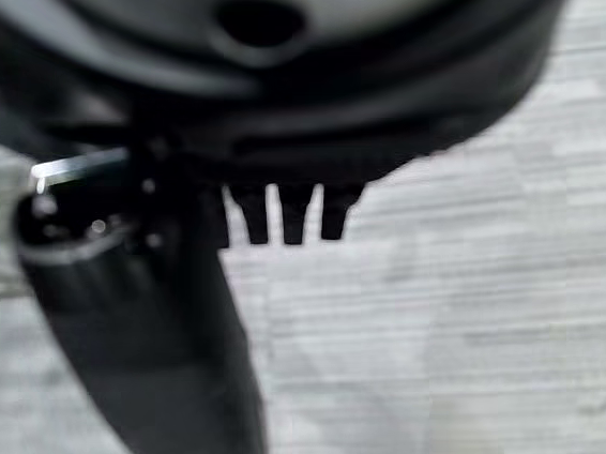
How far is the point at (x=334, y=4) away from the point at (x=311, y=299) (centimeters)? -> Straight line: 56.2 cm.
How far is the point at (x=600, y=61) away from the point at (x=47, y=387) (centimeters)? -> Straight line: 123.6 cm.
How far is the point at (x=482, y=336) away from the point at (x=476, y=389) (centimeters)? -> Straight line: 8.3 cm.
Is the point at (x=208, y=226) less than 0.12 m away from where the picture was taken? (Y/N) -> Y
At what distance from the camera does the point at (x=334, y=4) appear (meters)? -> Roughly 0.042 m from the viewpoint.
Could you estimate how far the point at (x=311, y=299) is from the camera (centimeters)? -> 58.0 cm or so.
